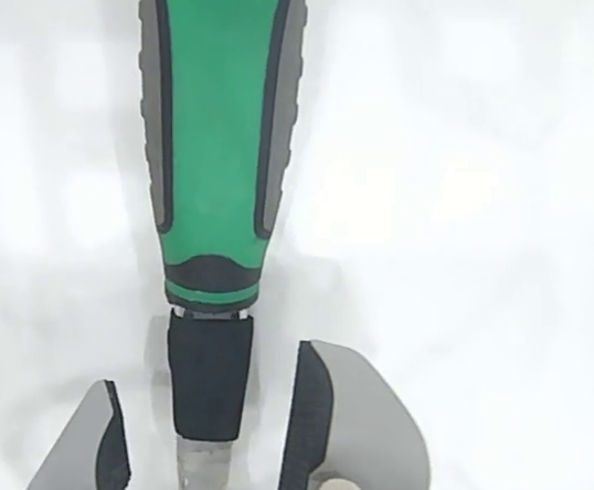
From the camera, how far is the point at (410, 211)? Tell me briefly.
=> It's about 13.5cm away.
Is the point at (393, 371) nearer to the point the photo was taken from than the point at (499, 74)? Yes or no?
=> No.
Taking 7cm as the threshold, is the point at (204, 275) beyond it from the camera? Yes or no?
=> Yes.
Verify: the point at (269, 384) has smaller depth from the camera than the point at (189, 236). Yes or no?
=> No.
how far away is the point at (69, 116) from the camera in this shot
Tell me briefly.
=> The point at (69, 116) sits about 12.3cm away.
